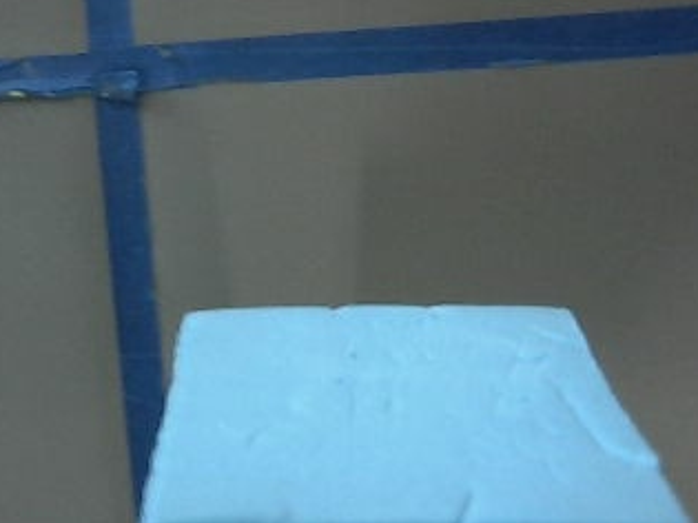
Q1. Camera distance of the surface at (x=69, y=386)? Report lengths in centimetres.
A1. 23 centimetres

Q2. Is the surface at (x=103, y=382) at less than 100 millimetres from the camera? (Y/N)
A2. N

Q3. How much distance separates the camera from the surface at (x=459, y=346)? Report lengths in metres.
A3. 0.14 metres

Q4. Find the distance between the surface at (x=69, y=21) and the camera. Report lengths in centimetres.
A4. 22 centimetres

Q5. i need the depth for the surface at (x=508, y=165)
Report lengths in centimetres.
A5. 22 centimetres

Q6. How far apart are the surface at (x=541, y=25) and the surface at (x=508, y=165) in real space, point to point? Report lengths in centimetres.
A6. 3 centimetres

